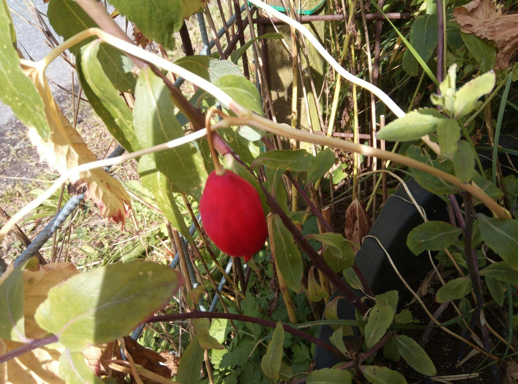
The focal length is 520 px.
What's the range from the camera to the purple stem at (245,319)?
~33.7 centimeters
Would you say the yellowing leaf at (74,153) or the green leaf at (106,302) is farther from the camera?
the yellowing leaf
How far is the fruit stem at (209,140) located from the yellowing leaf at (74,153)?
~8.9 centimeters
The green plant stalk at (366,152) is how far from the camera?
~24.1 centimeters
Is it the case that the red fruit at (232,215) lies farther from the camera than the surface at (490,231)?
no
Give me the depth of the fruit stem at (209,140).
~23.2 centimeters
